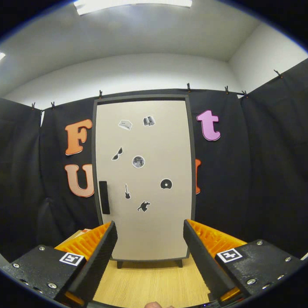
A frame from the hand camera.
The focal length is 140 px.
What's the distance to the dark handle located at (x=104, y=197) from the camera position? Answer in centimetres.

46.9 cm

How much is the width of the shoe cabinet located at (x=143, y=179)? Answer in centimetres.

36.2 cm

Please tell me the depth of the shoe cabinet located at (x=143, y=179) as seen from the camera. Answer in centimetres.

47.4 cm

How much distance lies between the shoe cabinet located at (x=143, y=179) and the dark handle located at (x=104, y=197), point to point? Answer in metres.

0.152 m

